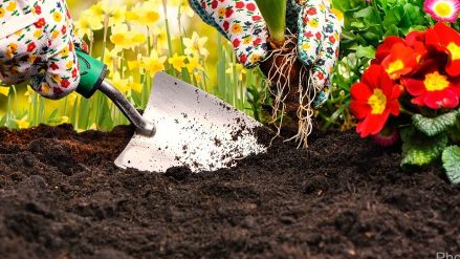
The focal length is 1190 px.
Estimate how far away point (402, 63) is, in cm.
99.3
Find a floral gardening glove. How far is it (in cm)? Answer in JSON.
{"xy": [249, 24], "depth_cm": 111.9}
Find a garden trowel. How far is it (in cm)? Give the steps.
Pixel: (175, 124)
Opposite edges: (77, 88), (261, 151)
Apparent size = sqrt((261 - 77)**2 + (151 - 88)**2) = 194 px
Physical size ~ 19.4 cm
Distance = focal length * physical size / apparent size = 1190 * 19.4 / 194 = 119.0 cm
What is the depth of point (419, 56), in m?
0.996
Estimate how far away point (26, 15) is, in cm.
111.6
